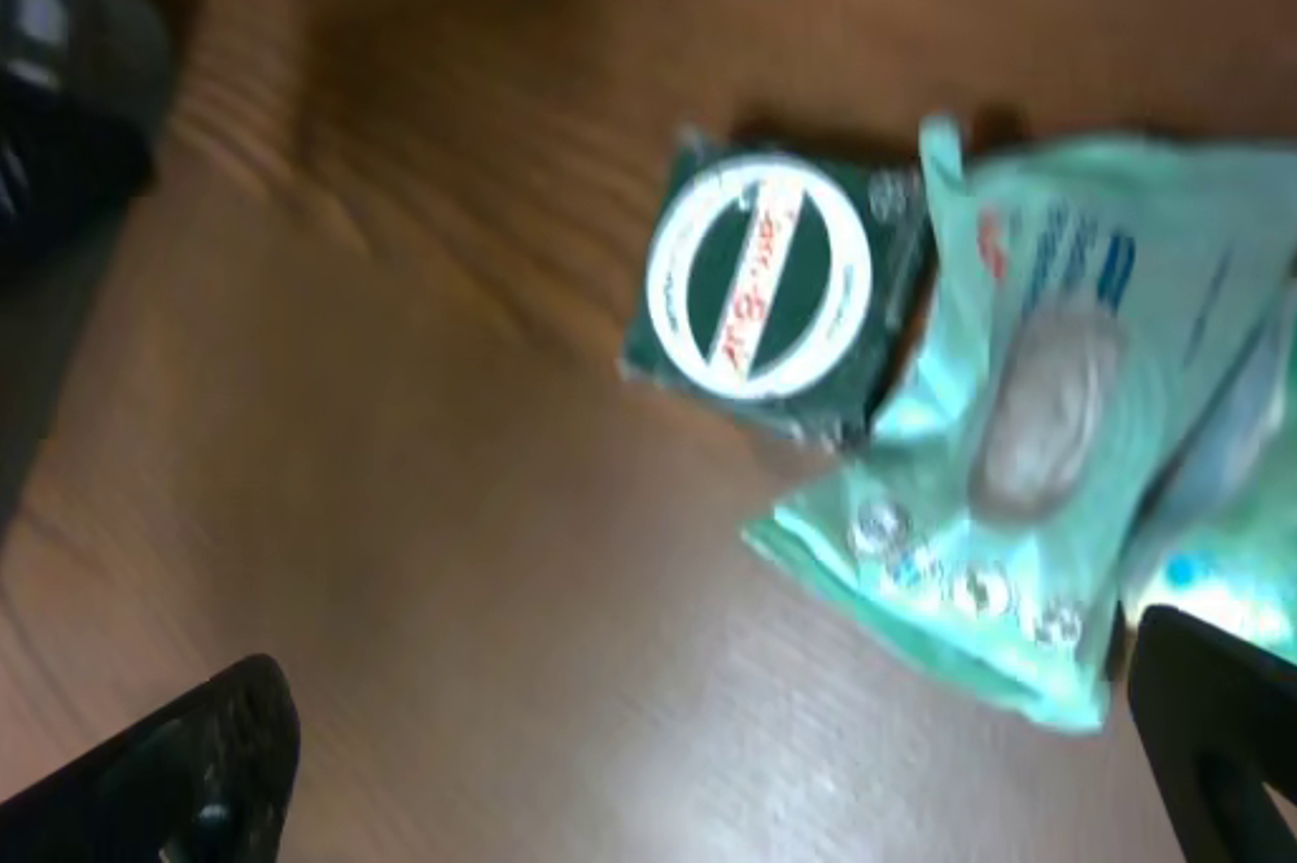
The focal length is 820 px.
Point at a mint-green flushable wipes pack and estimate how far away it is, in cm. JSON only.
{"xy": [1116, 240], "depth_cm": 15.3}
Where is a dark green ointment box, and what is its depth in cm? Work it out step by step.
Position in the image: (791, 233)
Endpoints: (651, 245), (908, 317)
Apparent span = √((908 - 651)² + (317 - 245)²) = 267 px
Real span ≈ 6.6 cm
Depth = focal length × real span / apparent span = 820 × 6.6 / 267 = 20.3 cm
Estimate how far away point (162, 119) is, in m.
0.348
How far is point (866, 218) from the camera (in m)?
0.184
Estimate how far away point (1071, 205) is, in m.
0.157
